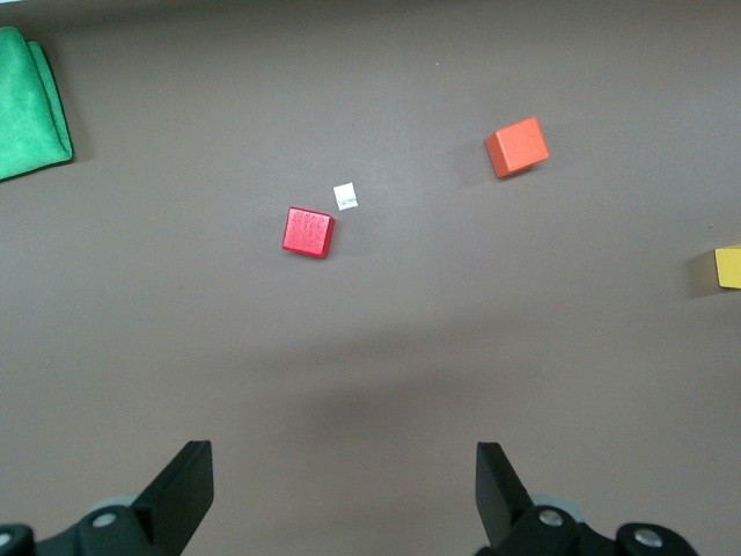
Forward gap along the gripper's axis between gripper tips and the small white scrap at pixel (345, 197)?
40.6 centimeters
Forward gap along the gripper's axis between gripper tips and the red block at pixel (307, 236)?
35.7 centimeters
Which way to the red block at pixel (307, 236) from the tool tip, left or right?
Left
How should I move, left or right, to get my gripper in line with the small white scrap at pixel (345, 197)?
Left
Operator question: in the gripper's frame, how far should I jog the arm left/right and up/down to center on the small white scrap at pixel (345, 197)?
Left: 2.6 centimeters and up: 13.3 centimeters
